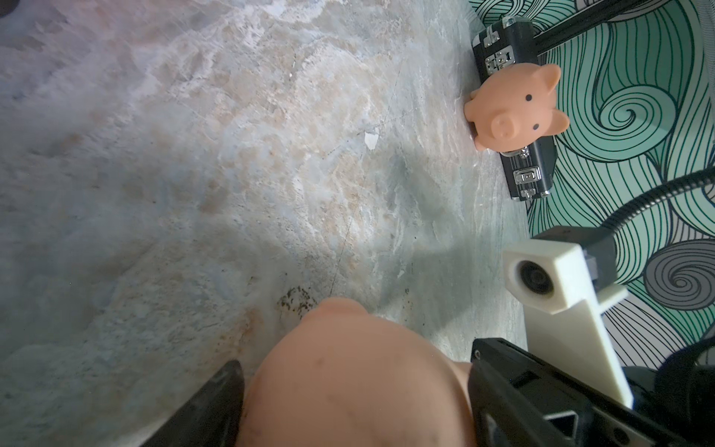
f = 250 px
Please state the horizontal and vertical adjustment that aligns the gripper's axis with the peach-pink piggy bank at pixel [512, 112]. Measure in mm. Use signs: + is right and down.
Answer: +212, -67
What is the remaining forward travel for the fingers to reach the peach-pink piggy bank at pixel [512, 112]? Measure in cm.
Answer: 29.6
